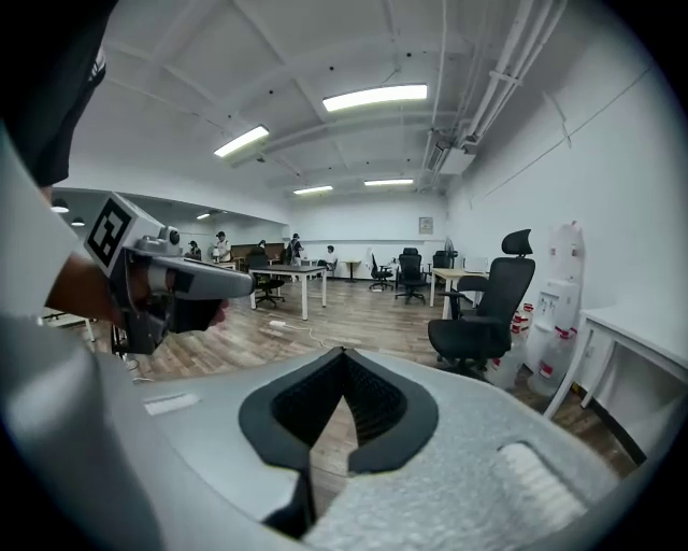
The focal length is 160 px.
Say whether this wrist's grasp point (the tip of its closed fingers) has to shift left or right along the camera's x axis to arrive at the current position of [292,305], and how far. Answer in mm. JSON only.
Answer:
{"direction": "left", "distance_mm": 981}

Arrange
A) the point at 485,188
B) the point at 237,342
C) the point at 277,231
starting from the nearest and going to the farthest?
1. the point at 237,342
2. the point at 485,188
3. the point at 277,231

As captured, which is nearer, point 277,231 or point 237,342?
point 237,342

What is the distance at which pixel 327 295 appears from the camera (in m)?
3.732

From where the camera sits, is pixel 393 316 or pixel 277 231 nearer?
pixel 393 316

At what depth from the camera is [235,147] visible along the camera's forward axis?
75.58 inches

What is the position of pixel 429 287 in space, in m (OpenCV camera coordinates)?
(2.416, 0.477, 4.285)

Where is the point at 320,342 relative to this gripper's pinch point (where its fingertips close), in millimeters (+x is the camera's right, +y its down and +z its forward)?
(-262, 753, 1611)

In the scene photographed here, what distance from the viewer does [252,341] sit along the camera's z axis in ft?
5.308

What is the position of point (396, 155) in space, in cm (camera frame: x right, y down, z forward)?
(121.1, -272.9, 324.1)

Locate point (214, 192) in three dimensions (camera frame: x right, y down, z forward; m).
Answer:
(-3.114, -1.890, 3.010)

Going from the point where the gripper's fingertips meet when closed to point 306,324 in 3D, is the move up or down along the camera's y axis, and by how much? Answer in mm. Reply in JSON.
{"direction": "down", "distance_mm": 701}

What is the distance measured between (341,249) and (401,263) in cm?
256.0

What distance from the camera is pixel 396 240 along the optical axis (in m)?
4.952

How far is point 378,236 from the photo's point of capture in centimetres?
508.8

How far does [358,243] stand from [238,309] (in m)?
3.995

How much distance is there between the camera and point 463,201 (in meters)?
3.078

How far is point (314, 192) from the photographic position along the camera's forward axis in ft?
16.768

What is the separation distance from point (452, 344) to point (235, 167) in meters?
5.202

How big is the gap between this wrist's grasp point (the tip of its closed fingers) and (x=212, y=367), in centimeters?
174.0

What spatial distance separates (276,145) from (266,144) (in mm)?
236

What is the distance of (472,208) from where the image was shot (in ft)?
8.838

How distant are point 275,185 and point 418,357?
5.655 meters

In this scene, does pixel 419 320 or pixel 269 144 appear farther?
pixel 269 144

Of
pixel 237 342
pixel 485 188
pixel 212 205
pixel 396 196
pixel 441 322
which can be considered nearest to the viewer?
pixel 441 322

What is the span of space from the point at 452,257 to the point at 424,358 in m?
2.936

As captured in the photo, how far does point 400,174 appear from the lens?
383.0 cm
